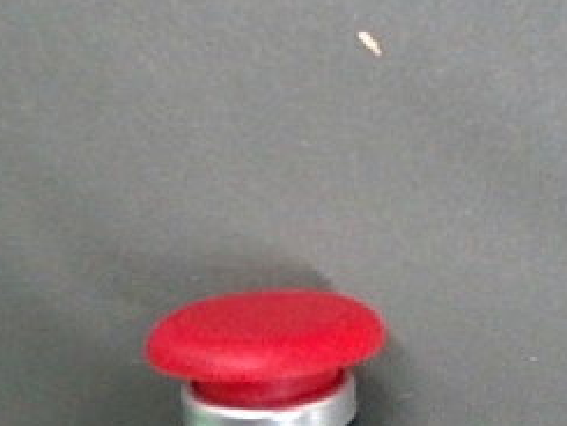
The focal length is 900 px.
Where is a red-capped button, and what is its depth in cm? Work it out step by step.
Position in the image: (267, 348)
Edges: (146, 348), (378, 348)
Size in pixels = 378 − 146 = 232 px
Physical size ≈ 3.6 cm
Depth = focal length × physical size ÷ size in pixels = 900 × 3.6 ÷ 232 = 14.0 cm
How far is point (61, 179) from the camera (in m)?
0.164
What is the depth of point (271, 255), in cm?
16.4
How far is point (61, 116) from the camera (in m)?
0.161
